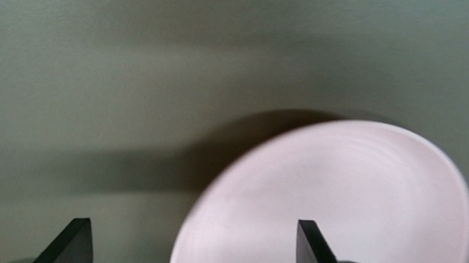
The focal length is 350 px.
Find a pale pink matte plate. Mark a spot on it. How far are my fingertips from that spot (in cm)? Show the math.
Where the fingertips would meet: pixel (193, 240), depth ≈ 16.4 cm
Pale pink matte plate: pixel (387, 198), depth ≈ 23.6 cm
Forward = object depth - fingertip depth = 23.6 - 16.4 = 7.2 cm
Right of the fingertips ≈ 12.8 cm
Down from the fingertips ≈ -0.1 cm
Total distance = √(forward² + right² + down²) = √(7.2² + 12.8² + (-0.1)²) = 14.7 cm
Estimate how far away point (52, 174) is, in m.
0.204
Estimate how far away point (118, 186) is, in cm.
21.2
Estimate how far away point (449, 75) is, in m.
0.221
